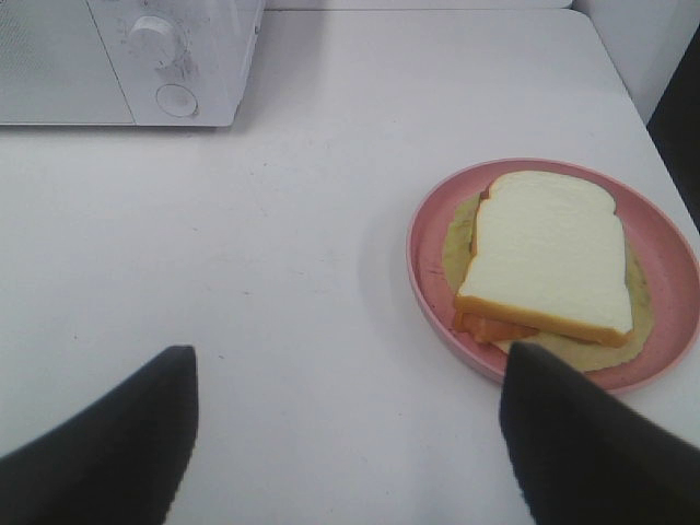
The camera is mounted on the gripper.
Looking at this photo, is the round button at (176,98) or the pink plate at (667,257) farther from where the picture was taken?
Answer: The round button.
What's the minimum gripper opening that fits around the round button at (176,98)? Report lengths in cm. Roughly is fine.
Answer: About 4 centimeters.
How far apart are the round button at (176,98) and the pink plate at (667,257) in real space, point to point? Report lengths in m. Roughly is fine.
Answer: About 0.43 meters.
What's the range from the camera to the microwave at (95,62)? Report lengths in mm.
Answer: About 470 millimeters.
